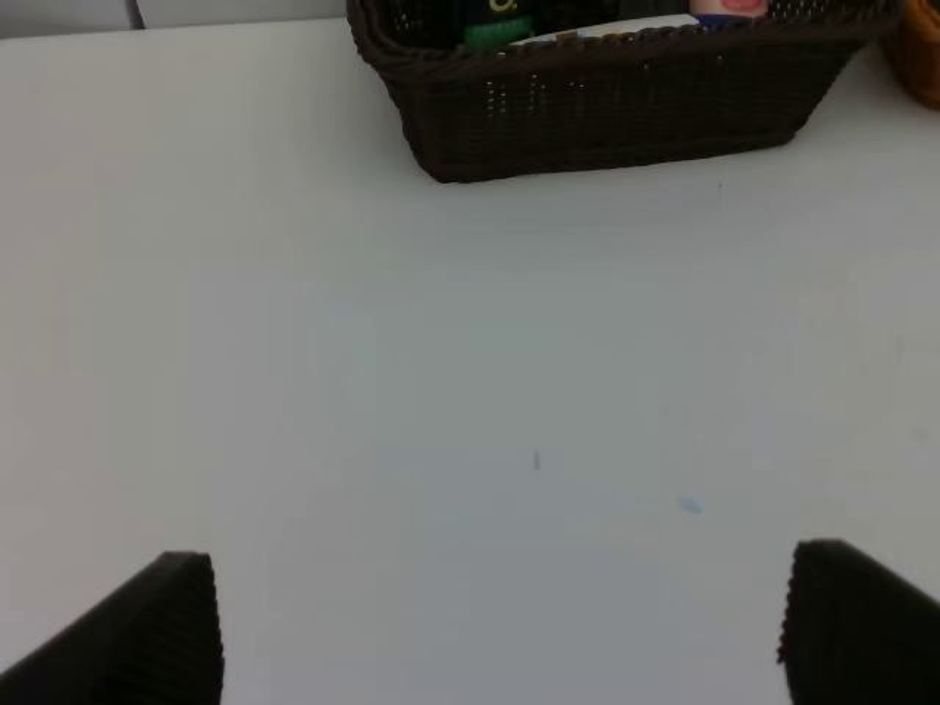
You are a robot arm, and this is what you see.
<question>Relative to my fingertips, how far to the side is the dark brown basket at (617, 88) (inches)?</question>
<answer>right: 2.9 in</answer>
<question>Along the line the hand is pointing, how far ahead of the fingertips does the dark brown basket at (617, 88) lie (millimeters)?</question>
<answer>400 mm</answer>
